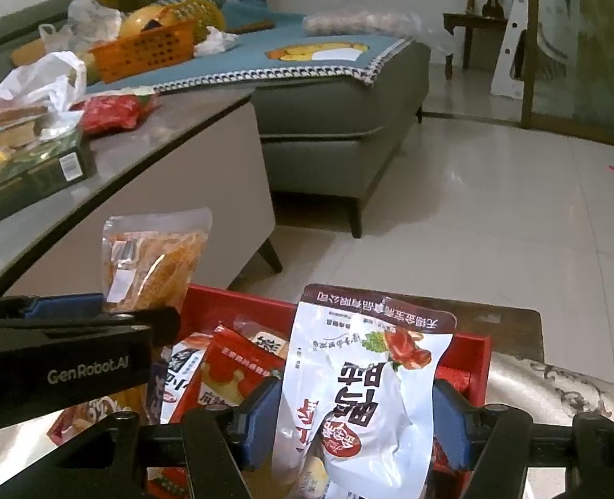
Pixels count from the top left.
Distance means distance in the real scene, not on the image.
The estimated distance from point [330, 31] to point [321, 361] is 114.7 centimeters.
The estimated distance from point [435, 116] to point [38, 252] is 164.8 centimeters.
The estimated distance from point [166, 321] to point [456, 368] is 22.7 centimeters.
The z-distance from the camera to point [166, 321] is 16.6 centimeters.
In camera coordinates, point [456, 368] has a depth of 30.2 centimeters.
